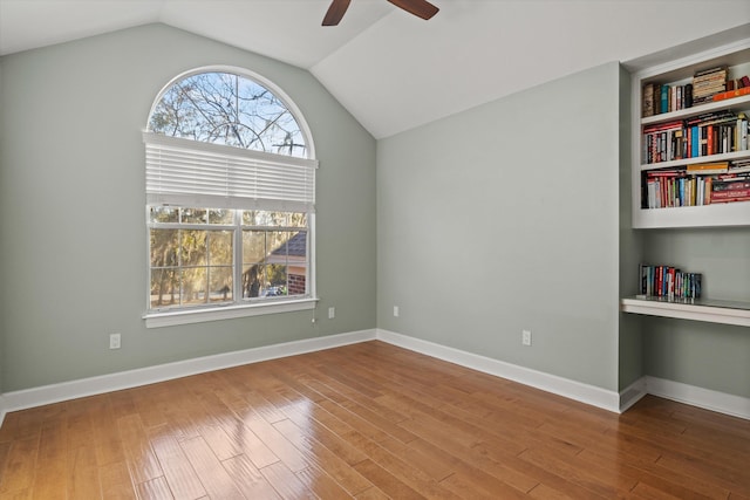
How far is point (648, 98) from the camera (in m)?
2.859
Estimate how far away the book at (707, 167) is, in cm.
259.0
